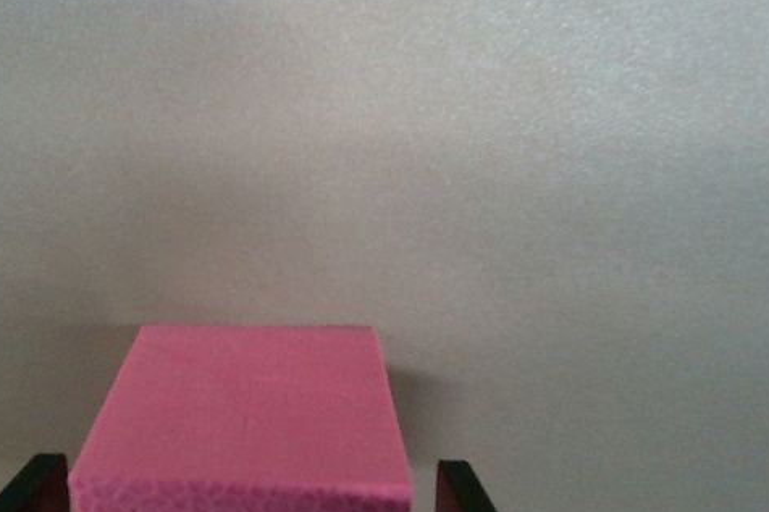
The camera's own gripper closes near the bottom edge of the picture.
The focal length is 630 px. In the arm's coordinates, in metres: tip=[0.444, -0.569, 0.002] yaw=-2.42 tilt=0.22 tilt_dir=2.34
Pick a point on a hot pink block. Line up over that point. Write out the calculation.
Hot pink block: pixel (239, 491)
Where the gripper would land: (254, 475)
Gap right in the image ≈ 0.002 m
Gap up in the image ≈ 0.040 m, ignoring height (the point only appears below the landing spot because of the viewpoint)
Image right, in the arm's axes = (cos(yaw), sin(yaw)) = (cos(-2.42), sin(-2.42)) = (-0.751, -0.661)
Image up, in the arm's axes = (-sin(yaw), cos(yaw)) = (0.661, -0.751)
Move = gap right · image right + gap up · image up = 0.002 · (-0.751, -0.661) + 0.040 · (0.661, -0.751) = (0.025, -0.031) m
Goal = tip + move = (0.444, -0.569) + (0.025, -0.031) = (0.469, -0.600) m
Distance to move = √(0.025² + (-0.031)²) = 0.040 m
Lined up to begin with (within 0.02 m)? 0.040 ≥ 0.02, so no
